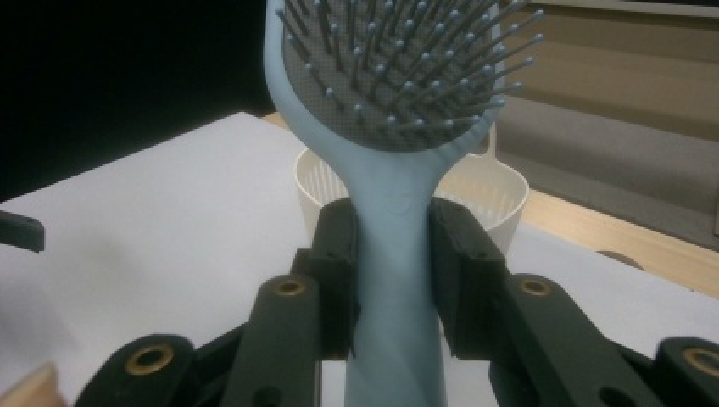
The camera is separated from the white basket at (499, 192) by 0.266 m.
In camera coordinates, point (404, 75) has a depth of 0.095 m.
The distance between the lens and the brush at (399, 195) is 0.094 m.
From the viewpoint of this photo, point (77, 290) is 0.309 m away.
